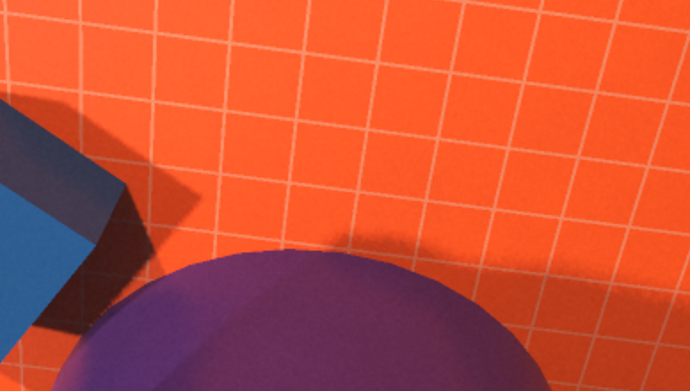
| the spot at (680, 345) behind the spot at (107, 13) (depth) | 27 mm |
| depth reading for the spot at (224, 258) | 179 mm |
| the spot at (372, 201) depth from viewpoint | 174 mm |
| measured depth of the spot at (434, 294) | 177 mm |
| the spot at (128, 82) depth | 164 mm |
